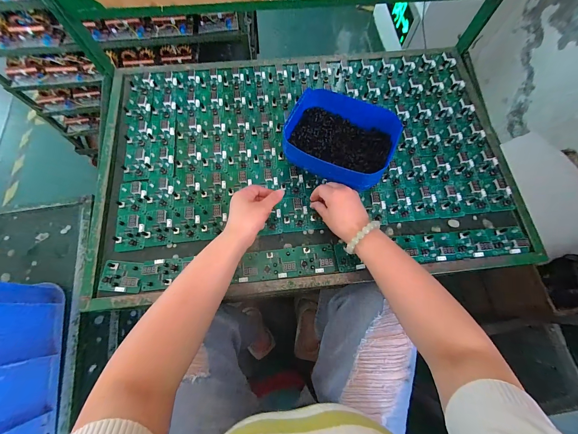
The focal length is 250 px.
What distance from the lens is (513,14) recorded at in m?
0.940

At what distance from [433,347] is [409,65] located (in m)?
0.591

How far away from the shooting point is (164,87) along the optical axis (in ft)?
1.768

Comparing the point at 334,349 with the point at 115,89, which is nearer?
the point at 334,349

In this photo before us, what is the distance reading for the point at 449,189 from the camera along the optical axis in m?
0.480

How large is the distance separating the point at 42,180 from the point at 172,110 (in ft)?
2.894

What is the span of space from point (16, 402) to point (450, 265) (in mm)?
709

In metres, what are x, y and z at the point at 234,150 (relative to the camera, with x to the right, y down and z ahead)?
(-0.110, -0.133, 0.504)

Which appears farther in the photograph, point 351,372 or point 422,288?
point 351,372

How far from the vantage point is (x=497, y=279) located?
76.4 centimetres

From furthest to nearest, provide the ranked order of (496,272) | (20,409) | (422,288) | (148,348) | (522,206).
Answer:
(496,272) → (522,206) → (20,409) → (422,288) → (148,348)

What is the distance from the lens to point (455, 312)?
0.998ft

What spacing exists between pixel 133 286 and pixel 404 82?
26.85 inches

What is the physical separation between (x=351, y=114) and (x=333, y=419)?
474 millimetres

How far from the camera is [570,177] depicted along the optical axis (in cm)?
72.8

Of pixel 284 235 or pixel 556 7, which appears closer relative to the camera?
pixel 284 235

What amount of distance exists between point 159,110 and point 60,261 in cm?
35.5

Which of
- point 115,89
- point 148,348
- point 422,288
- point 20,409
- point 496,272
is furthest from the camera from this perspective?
point 496,272

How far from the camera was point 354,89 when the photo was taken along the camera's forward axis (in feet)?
1.848

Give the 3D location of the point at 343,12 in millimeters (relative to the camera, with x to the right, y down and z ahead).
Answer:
(355, -1321, 1624)

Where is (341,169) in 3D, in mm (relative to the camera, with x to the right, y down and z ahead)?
(92, -84, 441)

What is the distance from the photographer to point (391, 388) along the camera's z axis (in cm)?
39.8

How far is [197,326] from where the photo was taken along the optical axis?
299 mm
